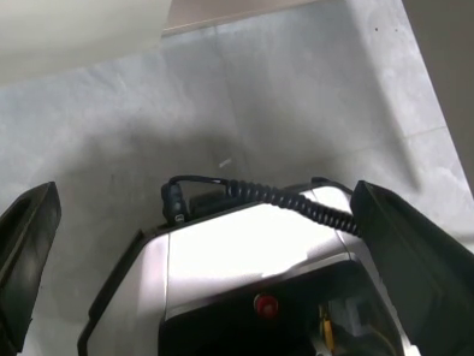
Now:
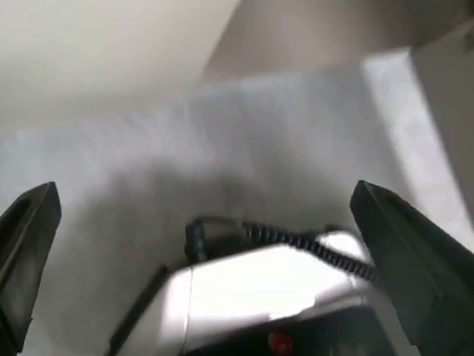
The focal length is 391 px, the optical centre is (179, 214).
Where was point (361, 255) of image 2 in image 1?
[348, 209]
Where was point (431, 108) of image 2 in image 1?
[423, 46]
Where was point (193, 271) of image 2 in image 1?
[170, 235]
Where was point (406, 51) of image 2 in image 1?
out of view
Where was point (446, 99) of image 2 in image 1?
[440, 34]
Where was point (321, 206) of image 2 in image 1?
[308, 157]
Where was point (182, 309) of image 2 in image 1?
[160, 276]
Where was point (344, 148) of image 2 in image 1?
[331, 95]
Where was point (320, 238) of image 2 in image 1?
[306, 193]
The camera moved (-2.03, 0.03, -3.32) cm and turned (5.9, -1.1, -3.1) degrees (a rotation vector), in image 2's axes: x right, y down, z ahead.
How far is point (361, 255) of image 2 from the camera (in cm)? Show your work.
In image 1: (348, 209)
Lens distortion: small
With the camera's turn undone = (348, 209) rotated by (-5.9, 1.1, 3.1) degrees = (357, 259)
Disparity in x = 357 - 361 = -4 px, too small to triangulate
Depth by eye ≈ 48.0 cm
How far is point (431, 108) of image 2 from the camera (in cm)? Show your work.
In image 1: (423, 46)
Lens distortion: too large to triangulate
Depth by eye ≈ 62.3 cm
